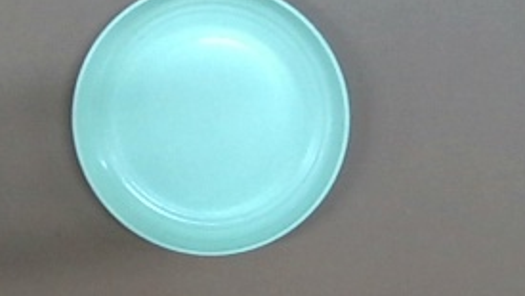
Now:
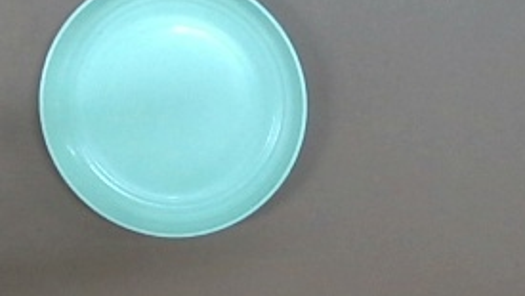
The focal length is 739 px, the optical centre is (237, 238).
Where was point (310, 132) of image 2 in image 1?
[348, 158]
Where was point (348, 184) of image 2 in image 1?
[379, 214]
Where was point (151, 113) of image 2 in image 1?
[187, 125]
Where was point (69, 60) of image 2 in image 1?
[108, 63]
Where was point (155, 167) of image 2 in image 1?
[185, 180]
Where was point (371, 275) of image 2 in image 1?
out of view
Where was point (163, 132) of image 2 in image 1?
[197, 146]
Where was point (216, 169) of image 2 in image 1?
[248, 187]
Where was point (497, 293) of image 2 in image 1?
out of view
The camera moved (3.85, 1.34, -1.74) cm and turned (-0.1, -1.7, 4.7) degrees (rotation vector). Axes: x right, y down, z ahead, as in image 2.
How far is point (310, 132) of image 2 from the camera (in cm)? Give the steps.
In image 1: (348, 158)
Lens distortion: small
With the camera's turn undone = (348, 158) rotated by (0.1, 1.7, -4.7) degrees = (363, 147)
Disparity in x = 363 - 310 = 53 px
Pixels from centre = 363 - 237 = 126 px
Depth = (focal length * move right - pixels from centre * move ahead) / disparity = (739 * 3.85 - 126 * (-1.74)) / 53 = (2845.15 - (-219.24)) / 53 = 3064.39 / 53 = 57.8 cm
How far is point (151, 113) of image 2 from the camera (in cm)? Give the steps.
In image 1: (187, 125)
Lens distortion: small
With the camera's turn undone = (187, 125) rotated by (0.1, 1.7, -4.7) degrees = (200, 127)
Disparity in x = 200 - 151 = 49 px
Pixels from centre = 200 - 237 = -37 px
Depth = (focal length * move right - pixels from centre * move ahead) / disparity = (739 * 3.85 - (-37) * (-1.74)) / 49 = (2845.15 - 64.38) / 49 = 2780.77 / 49 = 56.8 cm
